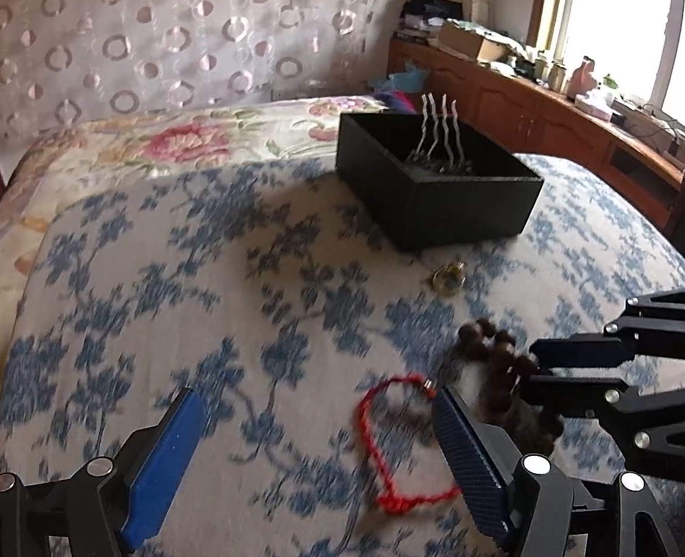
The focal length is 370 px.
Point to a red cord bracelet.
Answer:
[397,457]

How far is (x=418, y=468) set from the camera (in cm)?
14.3

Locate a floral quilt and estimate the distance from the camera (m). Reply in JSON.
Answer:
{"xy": [176, 140], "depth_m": 0.997}

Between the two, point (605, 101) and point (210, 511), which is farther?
point (605, 101)

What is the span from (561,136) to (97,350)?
5.200 ft

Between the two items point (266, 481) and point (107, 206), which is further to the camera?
point (107, 206)

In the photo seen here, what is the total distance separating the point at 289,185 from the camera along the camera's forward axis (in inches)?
11.76

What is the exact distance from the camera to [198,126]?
3.537 feet

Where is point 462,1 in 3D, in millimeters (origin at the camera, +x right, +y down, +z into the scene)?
(744, -1657, 1656)

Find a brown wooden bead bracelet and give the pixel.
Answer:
(493, 362)

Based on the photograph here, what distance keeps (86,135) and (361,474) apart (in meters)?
1.317

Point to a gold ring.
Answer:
(448, 275)

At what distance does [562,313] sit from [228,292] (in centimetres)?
22.4

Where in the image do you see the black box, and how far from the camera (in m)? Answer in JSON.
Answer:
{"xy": [439, 188], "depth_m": 0.218}

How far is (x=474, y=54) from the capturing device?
1.488 metres

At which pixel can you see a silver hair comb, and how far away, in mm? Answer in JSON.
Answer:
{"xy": [436, 134], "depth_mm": 322}

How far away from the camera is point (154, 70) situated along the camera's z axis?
1.511m

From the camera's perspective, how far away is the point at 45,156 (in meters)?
0.824

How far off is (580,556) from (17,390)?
0.988 feet

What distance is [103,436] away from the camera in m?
0.131

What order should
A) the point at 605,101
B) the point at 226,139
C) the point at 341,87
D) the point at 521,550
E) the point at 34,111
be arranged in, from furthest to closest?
the point at 341,87 > the point at 34,111 > the point at 605,101 > the point at 226,139 > the point at 521,550

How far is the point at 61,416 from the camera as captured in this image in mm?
132

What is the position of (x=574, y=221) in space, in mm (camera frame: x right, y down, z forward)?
(245, -62, 329)
